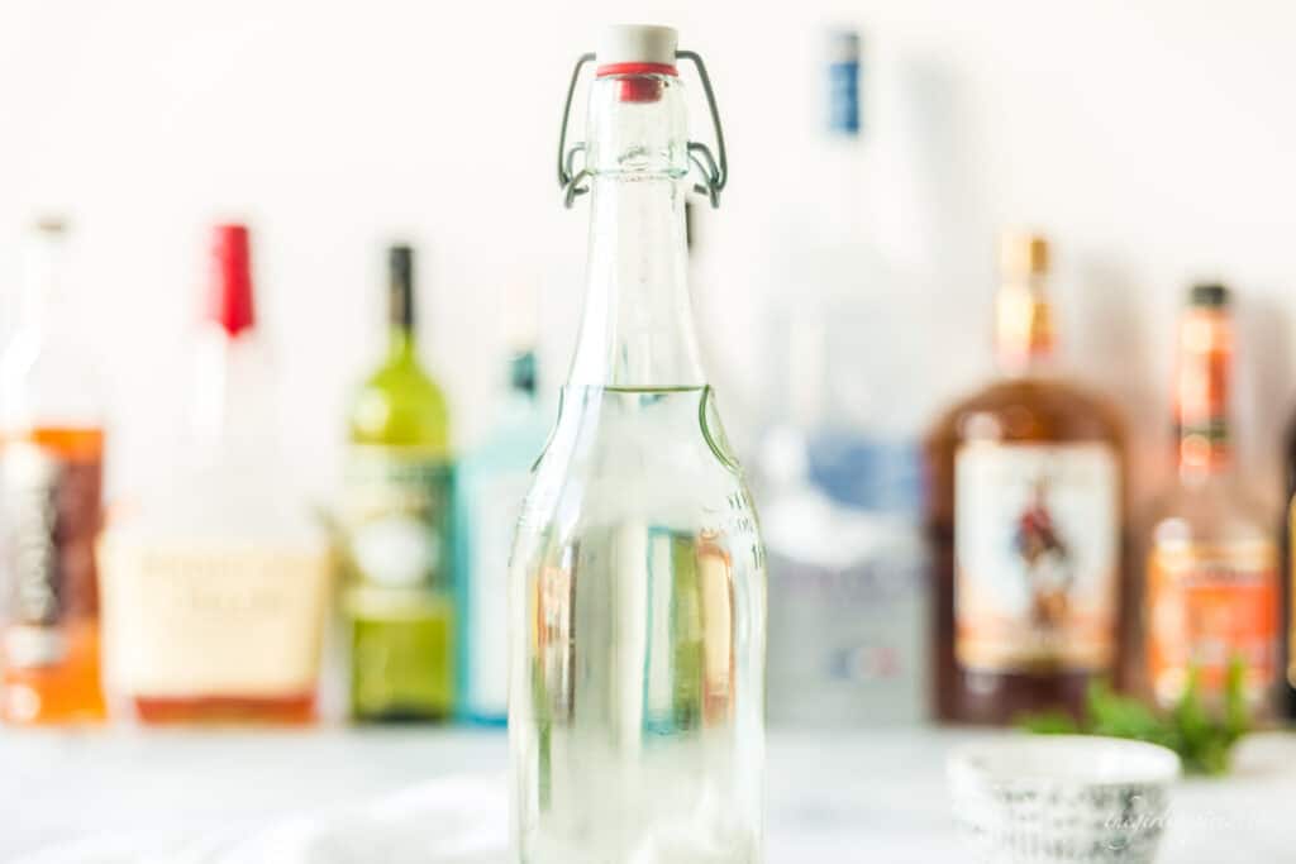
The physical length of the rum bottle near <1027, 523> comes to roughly 0.2 m.
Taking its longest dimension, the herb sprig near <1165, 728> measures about 0.1 m.
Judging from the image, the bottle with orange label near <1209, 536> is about 0.2 m long.
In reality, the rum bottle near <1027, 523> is 0.1 m wide.
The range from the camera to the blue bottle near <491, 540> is 1.3 m.
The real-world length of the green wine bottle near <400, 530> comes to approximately 0.2 m.
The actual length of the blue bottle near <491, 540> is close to 0.2 m.
